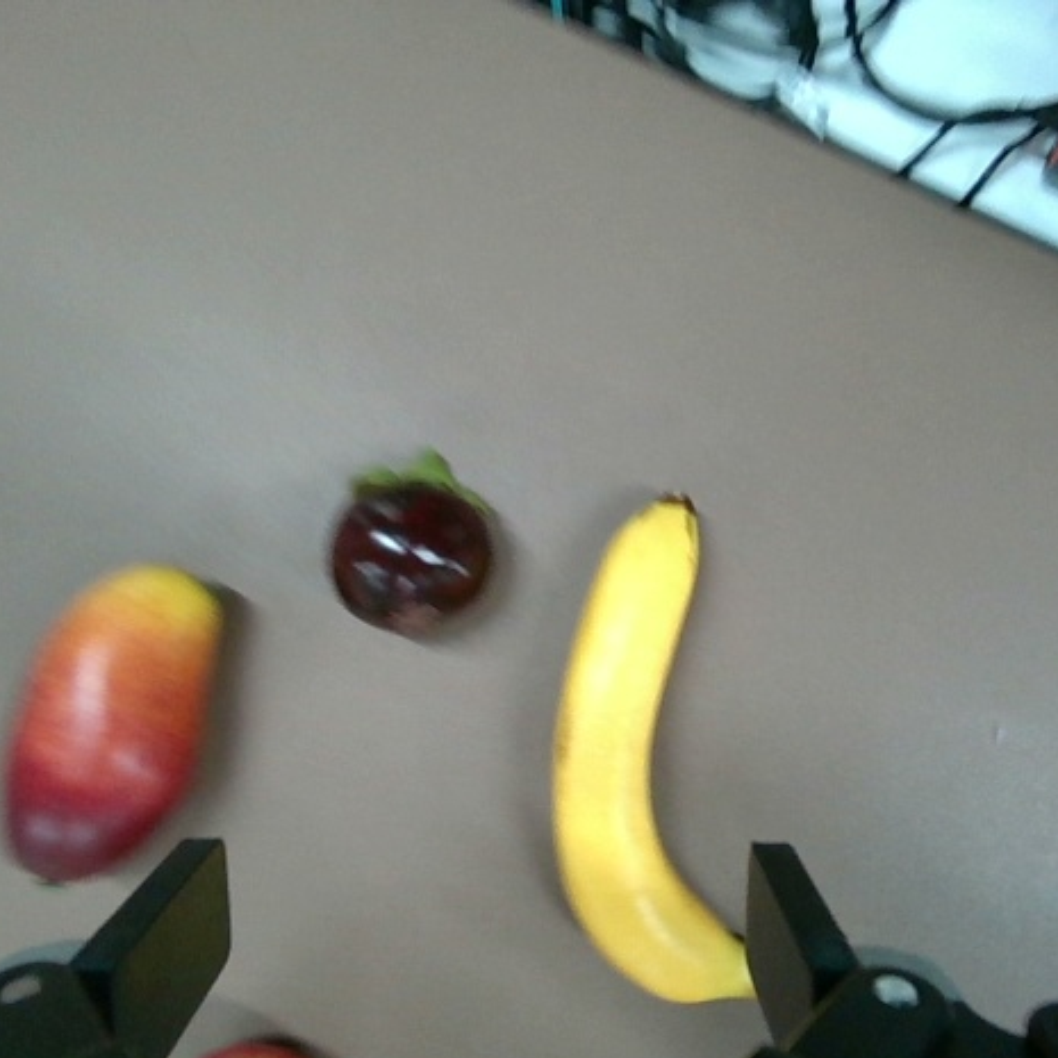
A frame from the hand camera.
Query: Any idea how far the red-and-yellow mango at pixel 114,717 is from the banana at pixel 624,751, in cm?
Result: A string stretched from the red-and-yellow mango at pixel 114,717 to the banana at pixel 624,751 would measure 17.8 cm.
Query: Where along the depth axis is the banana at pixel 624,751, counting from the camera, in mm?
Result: The z-distance from the camera to the banana at pixel 624,751 is 308 mm.
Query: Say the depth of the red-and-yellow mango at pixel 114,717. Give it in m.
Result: The camera is separated from the red-and-yellow mango at pixel 114,717 by 0.305 m.
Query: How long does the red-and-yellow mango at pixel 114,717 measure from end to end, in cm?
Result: The overall length of the red-and-yellow mango at pixel 114,717 works out to 11.6 cm.
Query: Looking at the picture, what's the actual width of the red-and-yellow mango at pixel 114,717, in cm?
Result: The width of the red-and-yellow mango at pixel 114,717 is 6.6 cm.
